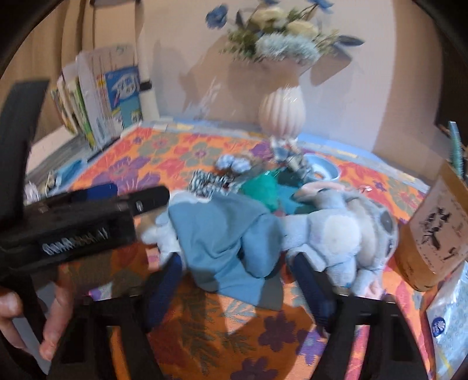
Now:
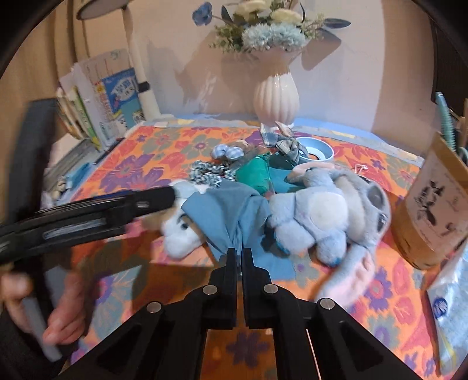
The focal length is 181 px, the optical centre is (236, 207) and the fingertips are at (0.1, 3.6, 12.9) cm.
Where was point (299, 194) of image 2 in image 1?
[313, 216]
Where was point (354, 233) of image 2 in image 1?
[364, 258]
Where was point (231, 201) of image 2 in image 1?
[238, 218]
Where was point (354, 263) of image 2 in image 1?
[363, 287]
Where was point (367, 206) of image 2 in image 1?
[378, 232]
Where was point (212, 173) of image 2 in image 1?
[214, 185]
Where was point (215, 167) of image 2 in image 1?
[218, 178]
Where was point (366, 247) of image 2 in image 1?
[374, 271]
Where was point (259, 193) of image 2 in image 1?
[269, 212]
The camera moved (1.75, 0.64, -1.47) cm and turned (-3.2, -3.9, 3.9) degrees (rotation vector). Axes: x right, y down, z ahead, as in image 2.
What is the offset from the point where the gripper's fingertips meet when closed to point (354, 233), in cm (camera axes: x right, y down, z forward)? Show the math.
Match in image 1: (364, 258)
Lens distortion: too large to triangulate
Depth ≈ 12.8 cm
Right of the camera ≈ 10.0 cm
Down from the camera ≈ 2.2 cm
Offset = (right, down, depth) - fingertips = (10.0, 2.2, 12.8) - (0.1, 3.6, 12.9) = (9.9, -1.4, -0.1) cm
Between the fingers? no
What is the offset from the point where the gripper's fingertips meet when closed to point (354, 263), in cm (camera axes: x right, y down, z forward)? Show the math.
Match in image 1: (363, 287)
Lens distortion: too large to triangulate
Depth ≈ 11.8 cm
Right of the camera ≈ 9.6 cm
Down from the camera ≈ 4.5 cm
Offset = (right, down, depth) - fingertips = (9.6, 4.5, 11.8) - (0.1, 3.6, 12.9) = (9.5, 0.9, -1.1) cm
Between the fingers? no
